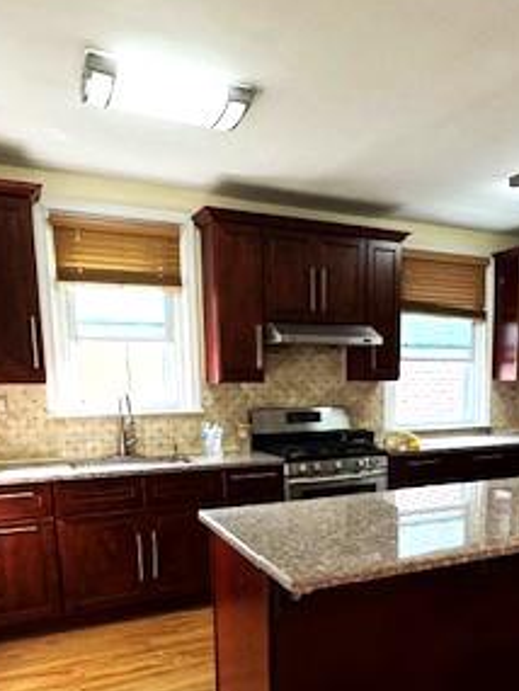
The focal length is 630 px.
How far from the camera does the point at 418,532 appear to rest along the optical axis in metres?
2.03

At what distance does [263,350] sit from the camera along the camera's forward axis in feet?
14.7

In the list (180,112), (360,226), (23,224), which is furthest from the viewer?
(360,226)

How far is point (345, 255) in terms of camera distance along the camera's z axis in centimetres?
461

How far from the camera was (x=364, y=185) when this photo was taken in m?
4.38

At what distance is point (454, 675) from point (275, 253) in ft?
9.84

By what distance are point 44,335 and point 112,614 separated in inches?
67.7

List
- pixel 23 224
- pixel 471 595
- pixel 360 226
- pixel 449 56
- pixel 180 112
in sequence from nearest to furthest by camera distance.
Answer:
pixel 471 595 → pixel 449 56 → pixel 180 112 → pixel 23 224 → pixel 360 226

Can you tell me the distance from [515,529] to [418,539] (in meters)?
0.38

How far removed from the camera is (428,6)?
230cm

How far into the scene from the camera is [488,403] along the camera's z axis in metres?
5.39

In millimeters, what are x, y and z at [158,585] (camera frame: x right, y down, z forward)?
(-601, 1472, 3739)

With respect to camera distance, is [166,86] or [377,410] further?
[377,410]

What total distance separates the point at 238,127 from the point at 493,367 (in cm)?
312

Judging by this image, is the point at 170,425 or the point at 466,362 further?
the point at 466,362

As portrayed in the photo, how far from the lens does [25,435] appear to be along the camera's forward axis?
4.16m

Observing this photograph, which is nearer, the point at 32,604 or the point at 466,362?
the point at 32,604

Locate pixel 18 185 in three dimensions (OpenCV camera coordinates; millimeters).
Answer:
(-1243, -785, 3885)

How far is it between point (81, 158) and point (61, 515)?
6.70 feet

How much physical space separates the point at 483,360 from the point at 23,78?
3.90m

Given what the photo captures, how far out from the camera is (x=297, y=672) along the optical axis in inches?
73.3

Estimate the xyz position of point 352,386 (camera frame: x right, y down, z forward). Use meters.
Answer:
(0.76, 0.36, 4.96)

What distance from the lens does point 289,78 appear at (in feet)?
9.48
